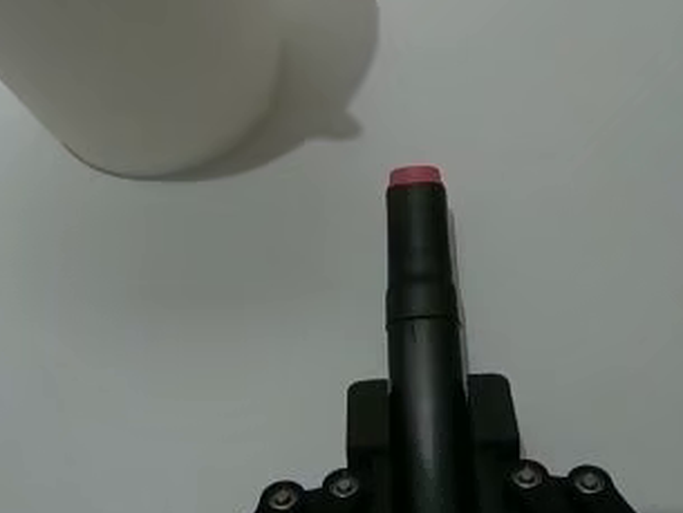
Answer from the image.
Check: the surface at [435, 415] nearer than 3 in to camera?

no

Which of the surface at [594, 234] or the surface at [410, 484] is the shorter distance from the camera?

the surface at [410, 484]

What is the depth value of the surface at [75, 16]?

around 6.3 in

Please report the distance between the lens and the surface at [162, 97].

around 7.6 in

I'm wondering how far the surface at [361, 323] is from the surface at [75, 16].

around 3.8 in

